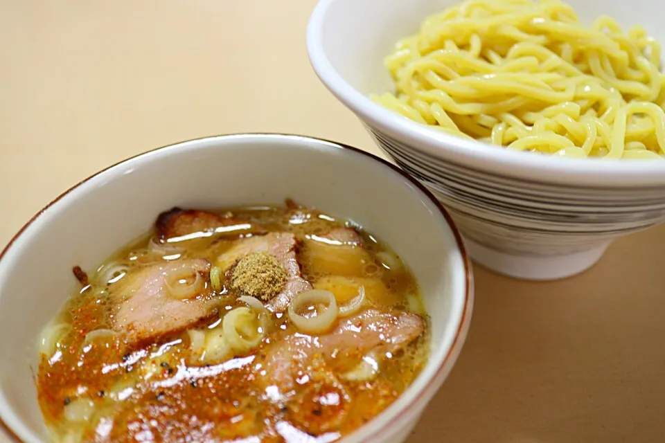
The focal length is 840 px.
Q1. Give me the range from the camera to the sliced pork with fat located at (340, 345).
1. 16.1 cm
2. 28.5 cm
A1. 2.

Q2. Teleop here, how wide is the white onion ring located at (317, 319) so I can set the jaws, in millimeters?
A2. 17 mm

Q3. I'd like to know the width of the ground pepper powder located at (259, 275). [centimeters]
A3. 1.9 cm

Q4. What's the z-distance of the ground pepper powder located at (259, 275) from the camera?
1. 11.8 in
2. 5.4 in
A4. 1.

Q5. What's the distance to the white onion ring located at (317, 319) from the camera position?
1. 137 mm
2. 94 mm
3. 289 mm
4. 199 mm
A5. 3.

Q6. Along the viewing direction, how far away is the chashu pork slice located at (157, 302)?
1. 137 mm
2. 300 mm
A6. 2.

